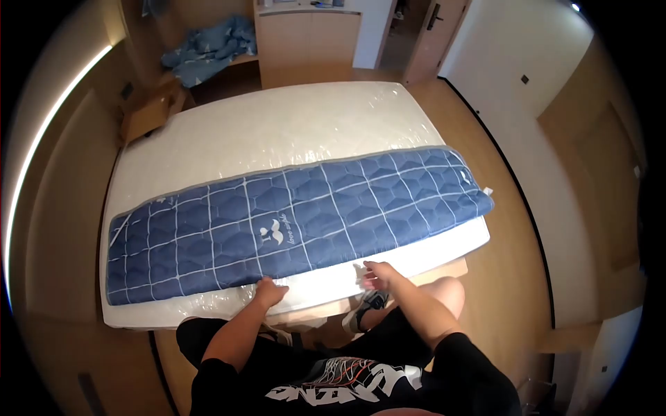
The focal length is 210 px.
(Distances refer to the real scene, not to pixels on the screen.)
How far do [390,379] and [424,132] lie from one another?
3.609 ft

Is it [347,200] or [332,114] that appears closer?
[347,200]

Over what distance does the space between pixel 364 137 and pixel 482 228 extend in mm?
717

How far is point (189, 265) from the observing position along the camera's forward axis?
1.960 ft

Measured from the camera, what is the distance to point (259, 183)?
0.755 metres

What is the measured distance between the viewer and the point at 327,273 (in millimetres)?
700

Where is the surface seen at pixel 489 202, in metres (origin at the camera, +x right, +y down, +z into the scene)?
(0.798, -0.092, 0.825)

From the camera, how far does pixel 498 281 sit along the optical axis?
1.175 meters

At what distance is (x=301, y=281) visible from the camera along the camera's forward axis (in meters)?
0.681

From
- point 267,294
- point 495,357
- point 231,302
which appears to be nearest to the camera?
point 267,294

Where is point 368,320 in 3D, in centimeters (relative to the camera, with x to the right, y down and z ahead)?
(15.9, 37.9, 74.1)

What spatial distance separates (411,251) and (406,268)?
0.076 m

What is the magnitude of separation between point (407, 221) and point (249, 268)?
574 mm

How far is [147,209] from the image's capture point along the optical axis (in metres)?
0.634

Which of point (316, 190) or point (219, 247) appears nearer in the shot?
point (219, 247)

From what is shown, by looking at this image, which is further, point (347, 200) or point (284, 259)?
point (347, 200)

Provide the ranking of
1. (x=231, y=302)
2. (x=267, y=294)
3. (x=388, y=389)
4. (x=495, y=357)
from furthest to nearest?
(x=495, y=357) → (x=231, y=302) → (x=267, y=294) → (x=388, y=389)

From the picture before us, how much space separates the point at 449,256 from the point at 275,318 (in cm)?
81.5

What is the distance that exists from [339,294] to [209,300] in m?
0.452

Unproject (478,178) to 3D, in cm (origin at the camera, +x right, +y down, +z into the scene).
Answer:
(134.2, -37.9, 151.4)

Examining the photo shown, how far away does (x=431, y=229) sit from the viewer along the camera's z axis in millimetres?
750

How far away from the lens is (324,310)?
2.838 feet

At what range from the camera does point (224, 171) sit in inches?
31.74
